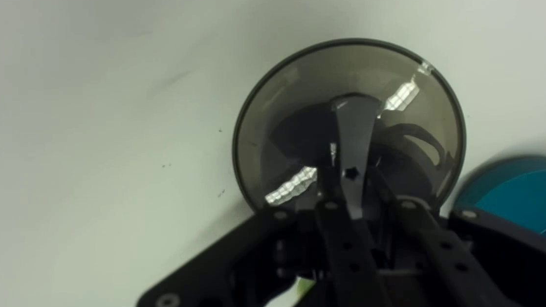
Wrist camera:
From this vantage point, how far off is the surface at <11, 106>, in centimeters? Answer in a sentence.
The z-distance from the camera to the surface at <11, 106> is 27 cm.
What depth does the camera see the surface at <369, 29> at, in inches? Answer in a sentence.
From the viewpoint of this photo, the surface at <369, 29> is 10 in away.
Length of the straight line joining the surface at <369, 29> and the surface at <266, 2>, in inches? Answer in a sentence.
The estimated distance from the surface at <266, 2> to the surface at <369, 29> is 3 in.
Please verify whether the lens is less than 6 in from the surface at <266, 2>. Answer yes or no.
No
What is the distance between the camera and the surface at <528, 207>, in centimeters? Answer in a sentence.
The depth of the surface at <528, 207> is 33 cm.
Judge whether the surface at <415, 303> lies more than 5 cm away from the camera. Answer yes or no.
Yes
